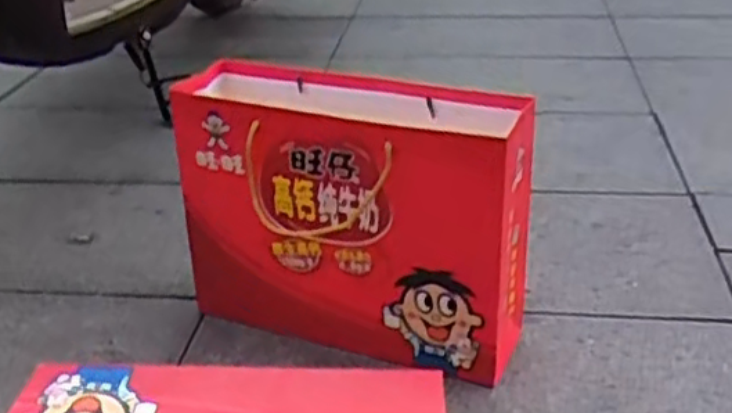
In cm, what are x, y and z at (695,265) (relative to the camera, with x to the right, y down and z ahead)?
(39.2, 7.0, 104.3)

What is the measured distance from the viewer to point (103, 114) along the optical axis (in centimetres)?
152.1

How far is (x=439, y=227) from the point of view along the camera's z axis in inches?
32.26

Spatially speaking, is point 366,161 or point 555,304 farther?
point 555,304

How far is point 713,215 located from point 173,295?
27.62 inches

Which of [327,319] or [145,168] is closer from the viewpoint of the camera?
[327,319]

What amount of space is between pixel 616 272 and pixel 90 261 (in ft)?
2.080

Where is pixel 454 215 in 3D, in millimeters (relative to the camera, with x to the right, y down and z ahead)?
(82, 8, 810)

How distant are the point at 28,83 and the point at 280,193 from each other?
840mm

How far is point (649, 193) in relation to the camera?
1206mm

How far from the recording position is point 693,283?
1.006 meters

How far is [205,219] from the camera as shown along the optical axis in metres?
0.910

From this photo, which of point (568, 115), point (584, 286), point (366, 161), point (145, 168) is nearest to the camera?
point (366, 161)

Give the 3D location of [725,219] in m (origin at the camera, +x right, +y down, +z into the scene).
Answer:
(0.470, 0.017, 1.145)

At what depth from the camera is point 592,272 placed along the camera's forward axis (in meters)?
1.031

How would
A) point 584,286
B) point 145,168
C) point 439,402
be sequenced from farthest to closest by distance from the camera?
point 145,168
point 584,286
point 439,402

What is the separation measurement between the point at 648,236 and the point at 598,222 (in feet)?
0.226

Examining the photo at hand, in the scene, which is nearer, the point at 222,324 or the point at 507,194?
the point at 507,194

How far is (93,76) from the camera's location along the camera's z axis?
1489 millimetres

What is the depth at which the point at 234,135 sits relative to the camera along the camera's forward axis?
84.4 cm

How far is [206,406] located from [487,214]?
30.2 centimetres

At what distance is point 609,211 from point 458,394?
427 millimetres

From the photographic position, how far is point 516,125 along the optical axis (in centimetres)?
82.0
